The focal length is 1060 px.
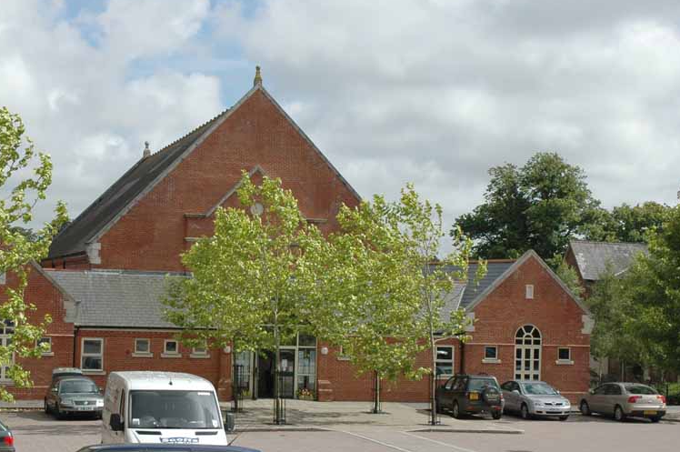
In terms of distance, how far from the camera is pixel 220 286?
3717 cm

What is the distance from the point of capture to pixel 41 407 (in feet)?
130

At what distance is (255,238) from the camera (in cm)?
3754

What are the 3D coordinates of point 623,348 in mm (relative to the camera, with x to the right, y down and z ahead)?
(13798, 6005, 52690)

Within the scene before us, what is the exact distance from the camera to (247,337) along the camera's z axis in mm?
37413

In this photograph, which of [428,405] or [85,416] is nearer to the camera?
[85,416]

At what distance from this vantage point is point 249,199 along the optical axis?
38677 millimetres

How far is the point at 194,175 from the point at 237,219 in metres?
14.0

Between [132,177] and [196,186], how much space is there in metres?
15.1

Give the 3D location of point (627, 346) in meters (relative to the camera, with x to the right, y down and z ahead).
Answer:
(13.90, 5.82, 52.26)

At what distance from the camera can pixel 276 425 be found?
3564 cm

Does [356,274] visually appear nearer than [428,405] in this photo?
Yes

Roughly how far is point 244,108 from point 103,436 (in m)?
33.2

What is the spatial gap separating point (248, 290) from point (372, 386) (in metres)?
12.2

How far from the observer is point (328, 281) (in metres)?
38.0

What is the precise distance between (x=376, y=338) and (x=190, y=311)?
7.22m

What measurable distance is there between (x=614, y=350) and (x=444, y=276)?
1691 centimetres

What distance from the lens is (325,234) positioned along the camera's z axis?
5273 cm

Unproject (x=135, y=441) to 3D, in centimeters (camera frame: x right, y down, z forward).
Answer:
(-358, 379, 1837)

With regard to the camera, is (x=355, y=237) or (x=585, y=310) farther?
(x=585, y=310)

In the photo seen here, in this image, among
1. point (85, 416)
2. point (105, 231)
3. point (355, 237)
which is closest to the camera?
point (85, 416)

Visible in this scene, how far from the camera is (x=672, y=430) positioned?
39.8m

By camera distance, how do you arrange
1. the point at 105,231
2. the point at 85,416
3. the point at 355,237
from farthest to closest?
the point at 105,231, the point at 355,237, the point at 85,416
